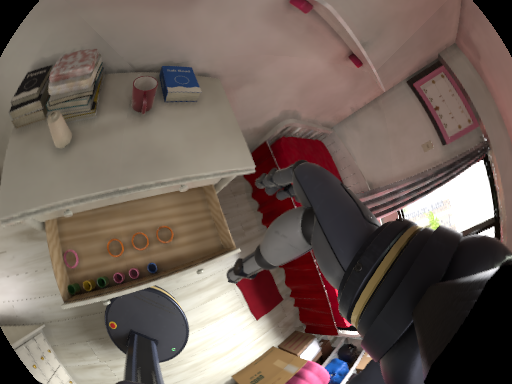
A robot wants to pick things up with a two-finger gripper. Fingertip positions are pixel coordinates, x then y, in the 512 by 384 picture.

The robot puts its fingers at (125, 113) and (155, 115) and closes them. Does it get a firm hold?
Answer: No

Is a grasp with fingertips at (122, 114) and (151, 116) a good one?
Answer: No

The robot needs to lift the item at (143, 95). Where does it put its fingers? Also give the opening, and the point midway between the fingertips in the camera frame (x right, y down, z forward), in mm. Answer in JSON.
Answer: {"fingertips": [[128, 94], [155, 97]], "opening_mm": 88, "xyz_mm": [-333, -281, 380]}

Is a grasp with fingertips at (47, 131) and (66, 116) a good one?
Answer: Yes

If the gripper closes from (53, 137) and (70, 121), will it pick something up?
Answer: No

